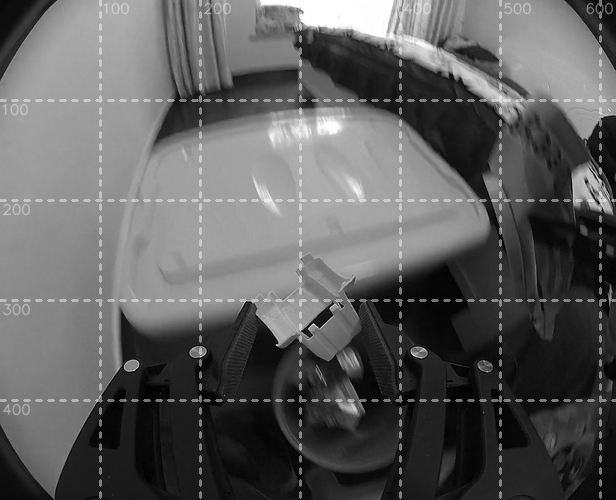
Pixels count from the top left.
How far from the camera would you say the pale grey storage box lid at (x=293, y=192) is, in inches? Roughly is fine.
roughly 14 in

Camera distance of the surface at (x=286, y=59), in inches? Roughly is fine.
roughly 66 in

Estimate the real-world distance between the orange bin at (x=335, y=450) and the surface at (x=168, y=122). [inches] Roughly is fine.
roughly 74 in

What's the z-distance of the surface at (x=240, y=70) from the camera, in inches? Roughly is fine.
roughly 63 in

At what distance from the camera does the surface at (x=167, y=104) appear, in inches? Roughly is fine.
roughly 49 in

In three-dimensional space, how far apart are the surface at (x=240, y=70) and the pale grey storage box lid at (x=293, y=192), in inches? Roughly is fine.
roughly 81 in

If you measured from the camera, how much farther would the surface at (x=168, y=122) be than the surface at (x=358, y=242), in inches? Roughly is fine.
roughly 37 in

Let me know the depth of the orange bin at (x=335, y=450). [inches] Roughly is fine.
roughly 14 in

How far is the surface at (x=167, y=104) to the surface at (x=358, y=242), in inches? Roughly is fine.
roughly 70 in

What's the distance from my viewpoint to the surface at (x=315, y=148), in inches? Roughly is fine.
roughly 17 in

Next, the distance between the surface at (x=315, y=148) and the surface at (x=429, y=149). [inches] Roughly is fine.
roughly 11 in

